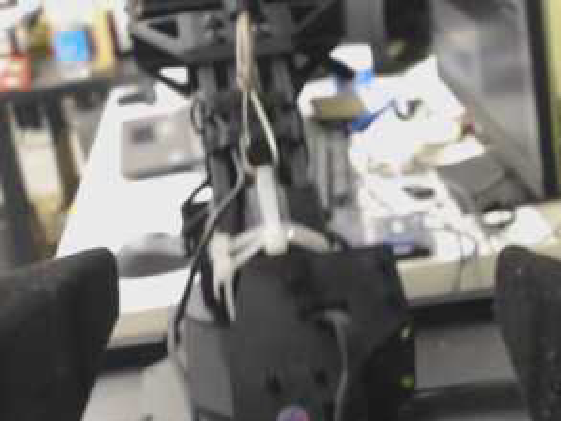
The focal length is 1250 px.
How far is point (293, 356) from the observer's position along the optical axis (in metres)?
0.557

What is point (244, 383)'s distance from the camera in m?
0.555

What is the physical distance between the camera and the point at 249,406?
1.792 ft

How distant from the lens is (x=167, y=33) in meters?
0.636

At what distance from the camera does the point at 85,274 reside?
0.139 meters

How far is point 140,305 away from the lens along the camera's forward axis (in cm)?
120.4

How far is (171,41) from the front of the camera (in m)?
0.629

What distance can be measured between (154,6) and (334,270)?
165 mm

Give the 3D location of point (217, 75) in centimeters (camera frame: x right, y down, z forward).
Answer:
(-3.1, -6.7, 62.1)

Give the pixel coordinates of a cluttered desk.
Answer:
(311, 169)

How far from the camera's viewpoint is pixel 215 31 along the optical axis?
2.043 feet

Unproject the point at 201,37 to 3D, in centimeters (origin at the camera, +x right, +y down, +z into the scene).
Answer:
(-3.9, -8.7, 62.4)

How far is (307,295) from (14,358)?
464mm
